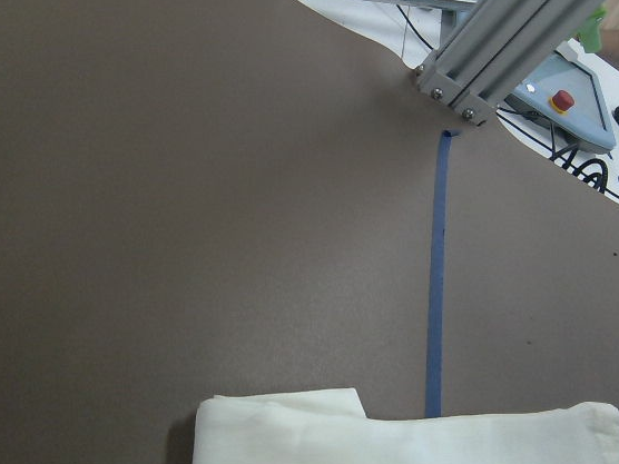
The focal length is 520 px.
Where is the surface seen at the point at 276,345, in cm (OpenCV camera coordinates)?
(-1.5, 5.3, 24.2)

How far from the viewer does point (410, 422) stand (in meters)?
0.250

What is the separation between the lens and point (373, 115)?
386 millimetres

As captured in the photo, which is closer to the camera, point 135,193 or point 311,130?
point 135,193

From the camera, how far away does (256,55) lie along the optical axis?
35.8 centimetres

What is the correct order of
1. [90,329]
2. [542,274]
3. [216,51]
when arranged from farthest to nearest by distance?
[542,274] → [216,51] → [90,329]

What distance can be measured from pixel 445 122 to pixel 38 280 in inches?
12.95

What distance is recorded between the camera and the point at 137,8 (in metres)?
0.326

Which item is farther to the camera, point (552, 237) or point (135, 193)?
point (552, 237)

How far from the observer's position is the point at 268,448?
0.678 feet

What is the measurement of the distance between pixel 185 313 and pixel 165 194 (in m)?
0.065

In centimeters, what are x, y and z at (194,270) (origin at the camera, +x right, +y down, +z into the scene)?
(-5.4, 1.8, 24.5)

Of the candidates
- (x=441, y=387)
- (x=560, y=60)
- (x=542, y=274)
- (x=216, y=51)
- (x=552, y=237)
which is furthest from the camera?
(x=560, y=60)

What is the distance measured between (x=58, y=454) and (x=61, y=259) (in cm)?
7.8

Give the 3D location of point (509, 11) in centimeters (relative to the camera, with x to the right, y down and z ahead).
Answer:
(14.2, -15.7, 37.1)

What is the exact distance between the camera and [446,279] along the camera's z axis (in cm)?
32.6

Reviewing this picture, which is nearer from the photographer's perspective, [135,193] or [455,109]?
[135,193]

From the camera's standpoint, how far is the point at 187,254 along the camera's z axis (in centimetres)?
24.8

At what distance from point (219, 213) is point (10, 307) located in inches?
4.19

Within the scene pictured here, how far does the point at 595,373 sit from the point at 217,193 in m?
0.276

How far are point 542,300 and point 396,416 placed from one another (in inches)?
6.64

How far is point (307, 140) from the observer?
1.099 feet

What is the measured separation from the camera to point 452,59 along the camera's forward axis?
0.404 m
